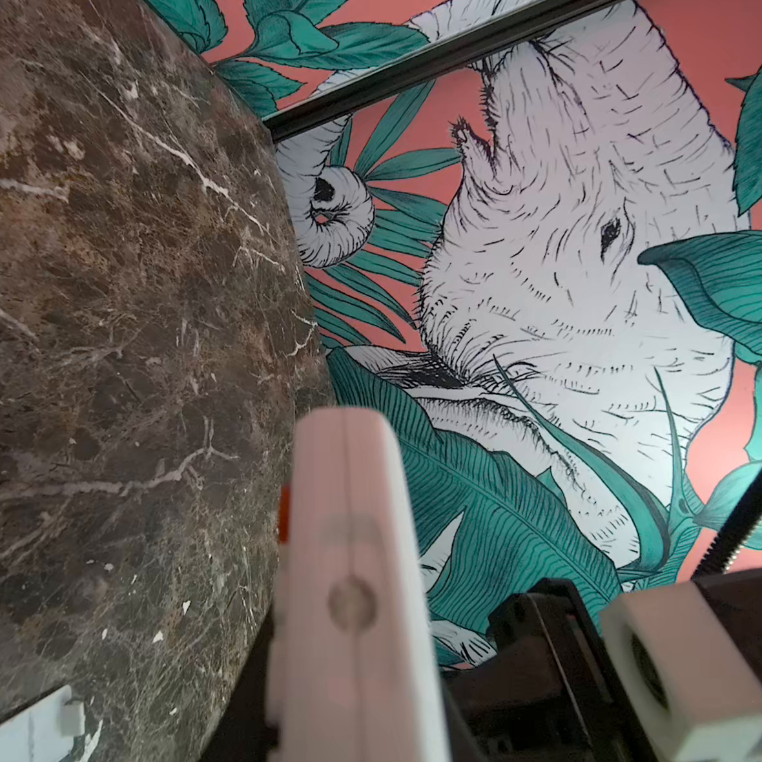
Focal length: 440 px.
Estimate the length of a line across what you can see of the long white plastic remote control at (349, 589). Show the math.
True size: about 2.2 cm
Edge pixels: (274, 589), (422, 589)
Size in pixels = 422 - 274 = 148 px
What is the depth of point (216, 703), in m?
0.065
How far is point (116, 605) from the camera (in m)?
0.229
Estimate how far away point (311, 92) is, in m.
0.699
